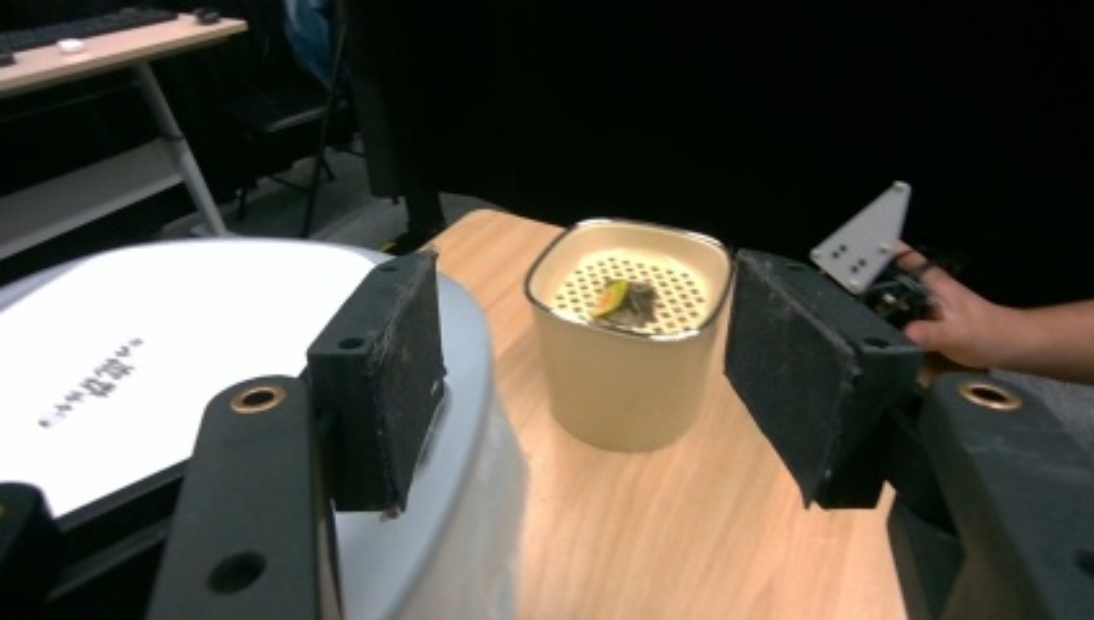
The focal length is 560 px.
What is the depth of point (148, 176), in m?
1.827
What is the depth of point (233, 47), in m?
2.077
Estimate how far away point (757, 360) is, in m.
0.101
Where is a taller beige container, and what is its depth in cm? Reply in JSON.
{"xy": [628, 373], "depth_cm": 38.6}
